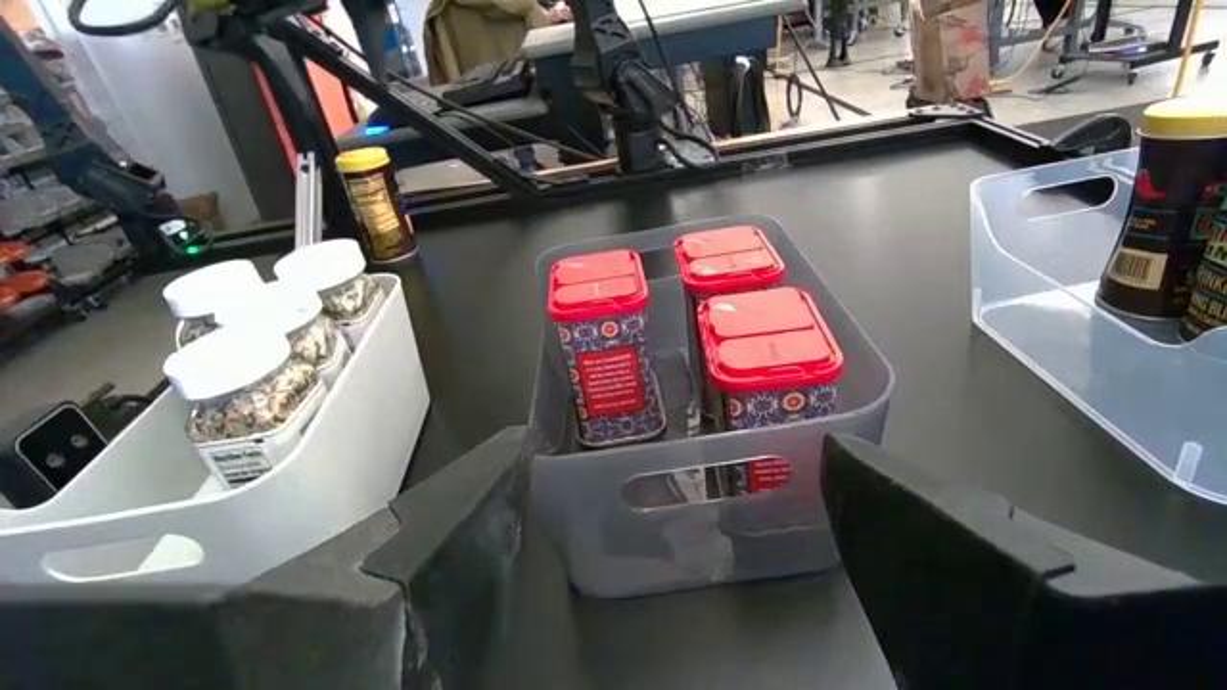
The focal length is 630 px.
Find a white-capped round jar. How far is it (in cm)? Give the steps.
Location: (282, 307)
Edge pixels: (246, 297), (347, 352)
Span in pixels = √((347 - 246)² + (352 - 297)²) = 115 px
Actual span ≈ 5.6 cm
Distance = focal length · actual span / span in pixels = 630 · 5.6 / 115 = 30.7 cm
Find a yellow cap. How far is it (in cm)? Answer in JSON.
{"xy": [1181, 117], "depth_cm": 29.8}
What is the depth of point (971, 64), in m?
3.265
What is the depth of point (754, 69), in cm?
146.6
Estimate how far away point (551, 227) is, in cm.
69.4
